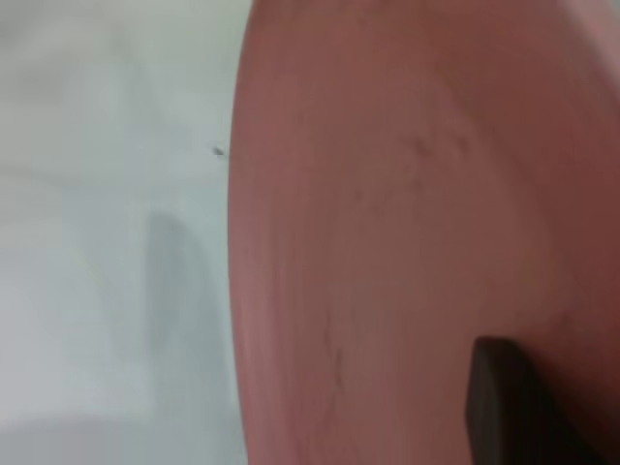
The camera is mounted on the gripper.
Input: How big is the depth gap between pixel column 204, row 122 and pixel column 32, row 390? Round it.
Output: 9 centimetres
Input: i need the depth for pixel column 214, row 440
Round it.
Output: 34 centimetres
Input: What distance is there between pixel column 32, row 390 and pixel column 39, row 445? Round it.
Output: 3 centimetres
